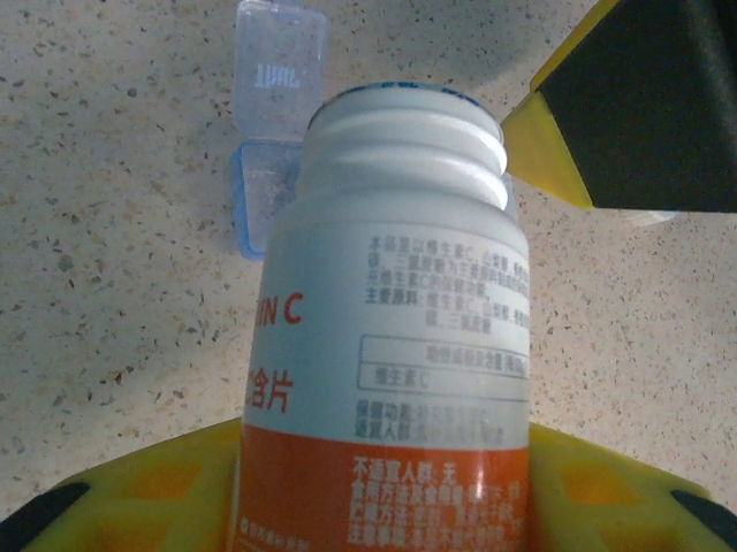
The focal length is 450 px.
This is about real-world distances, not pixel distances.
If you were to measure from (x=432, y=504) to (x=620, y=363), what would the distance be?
0.220 metres

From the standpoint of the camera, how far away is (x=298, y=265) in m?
0.062

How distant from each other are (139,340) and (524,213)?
177 mm

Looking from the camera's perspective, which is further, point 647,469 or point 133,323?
point 133,323

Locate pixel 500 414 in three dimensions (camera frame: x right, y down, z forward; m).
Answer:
(0.018, 0.019, 0.059)

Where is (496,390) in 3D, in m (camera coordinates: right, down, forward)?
(0.017, 0.015, 0.060)

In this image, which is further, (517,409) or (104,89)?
(104,89)

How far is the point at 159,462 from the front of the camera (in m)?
0.070

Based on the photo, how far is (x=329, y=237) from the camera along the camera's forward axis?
60mm

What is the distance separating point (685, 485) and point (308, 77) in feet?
0.466

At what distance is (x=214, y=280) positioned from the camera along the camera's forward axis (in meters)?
0.157

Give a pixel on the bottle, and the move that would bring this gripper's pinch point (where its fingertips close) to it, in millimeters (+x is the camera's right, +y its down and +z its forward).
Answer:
[392,299], offset (2, -31, -36)

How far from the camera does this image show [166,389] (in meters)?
0.146

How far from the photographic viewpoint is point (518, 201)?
0.721 ft

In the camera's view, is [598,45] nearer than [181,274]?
Yes

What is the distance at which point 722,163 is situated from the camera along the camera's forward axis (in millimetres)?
97

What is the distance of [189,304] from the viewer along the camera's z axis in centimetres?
15.2

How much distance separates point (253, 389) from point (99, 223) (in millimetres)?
113
